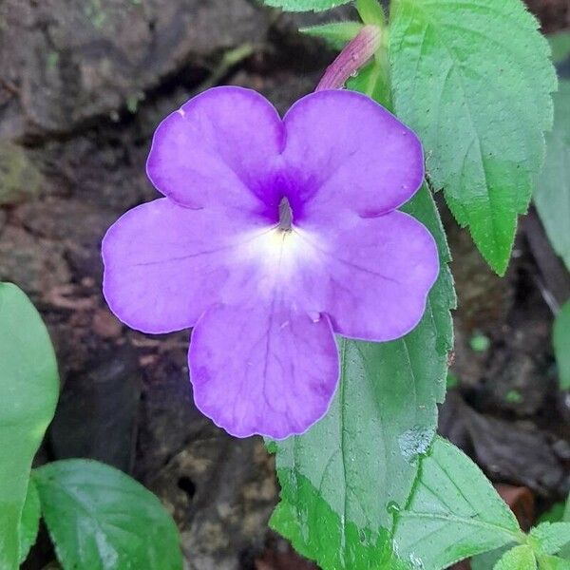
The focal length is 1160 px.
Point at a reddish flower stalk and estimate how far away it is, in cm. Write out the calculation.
Position in the image: (351, 58)
Endpoints: (321, 90), (379, 28)
Span in pixels = sqrt((379 - 321)**2 + (90 - 28)**2) = 85 px
Actual span ~ 1.2 cm
Distance = focal length * actual span / span in pixels = 1160 * 1.2 / 85 = 16.4 cm
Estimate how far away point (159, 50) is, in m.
0.205
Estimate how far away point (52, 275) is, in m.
0.205
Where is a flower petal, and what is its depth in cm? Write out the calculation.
Position in the image: (176, 263)
Endpoints: (104, 286), (265, 231)
Span in pixels = sqrt((265 - 104)**2 + (286 - 231)**2) = 170 px
Actual span ~ 2.2 cm
Distance = focal length * actual span / span in pixels = 1160 * 2.2 / 170 = 15.0 cm
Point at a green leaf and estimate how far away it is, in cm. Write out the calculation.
Position in the image: (368, 435)
Endpoints: (319, 563), (430, 196)
Span in pixels = sqrt((430 - 319)**2 + (563 - 196)**2) = 383 px
Actual span ~ 5.6 cm
Distance = focal length * actual span / span in pixels = 1160 * 5.6 / 383 = 17.0 cm
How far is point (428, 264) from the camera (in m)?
0.147
